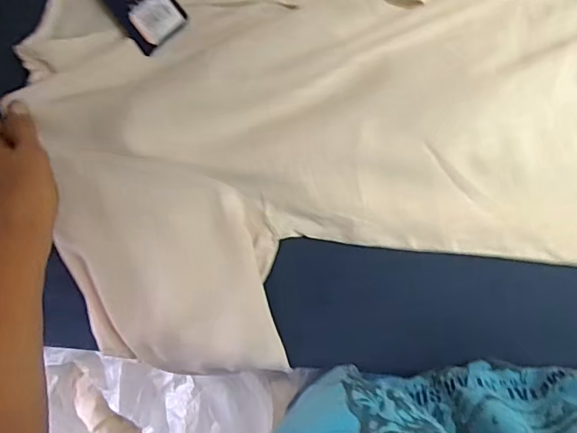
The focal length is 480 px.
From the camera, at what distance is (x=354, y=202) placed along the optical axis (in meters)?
0.388

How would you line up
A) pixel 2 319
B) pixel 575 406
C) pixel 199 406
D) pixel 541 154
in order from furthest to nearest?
pixel 199 406, pixel 541 154, pixel 2 319, pixel 575 406

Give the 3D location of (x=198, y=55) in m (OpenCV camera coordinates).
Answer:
(-0.072, -0.133, 0.425)

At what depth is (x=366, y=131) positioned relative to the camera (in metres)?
0.386

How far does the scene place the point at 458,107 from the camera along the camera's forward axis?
0.377 m

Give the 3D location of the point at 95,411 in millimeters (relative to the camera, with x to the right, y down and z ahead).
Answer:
(-368, 378, 968)

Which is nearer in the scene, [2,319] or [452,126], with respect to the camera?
[2,319]

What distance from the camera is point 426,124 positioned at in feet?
1.241

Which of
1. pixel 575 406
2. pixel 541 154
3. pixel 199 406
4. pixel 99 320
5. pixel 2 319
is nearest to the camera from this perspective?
pixel 575 406

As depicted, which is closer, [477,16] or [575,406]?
[575,406]

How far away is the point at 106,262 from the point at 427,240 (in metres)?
0.262

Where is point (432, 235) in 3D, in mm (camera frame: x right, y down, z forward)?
(120, 16, 387)

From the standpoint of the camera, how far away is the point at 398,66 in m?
0.395

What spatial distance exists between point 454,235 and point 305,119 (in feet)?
0.504

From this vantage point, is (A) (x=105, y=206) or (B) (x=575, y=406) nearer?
(B) (x=575, y=406)

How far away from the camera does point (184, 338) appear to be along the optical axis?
1.323ft

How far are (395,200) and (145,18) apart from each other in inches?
10.24

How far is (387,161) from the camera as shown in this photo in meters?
0.383

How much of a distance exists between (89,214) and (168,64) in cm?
14.1

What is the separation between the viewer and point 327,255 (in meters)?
0.404

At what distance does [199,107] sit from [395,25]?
17.6 cm

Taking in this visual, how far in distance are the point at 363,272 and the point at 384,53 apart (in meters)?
0.182

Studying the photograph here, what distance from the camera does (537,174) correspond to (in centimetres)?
37.3
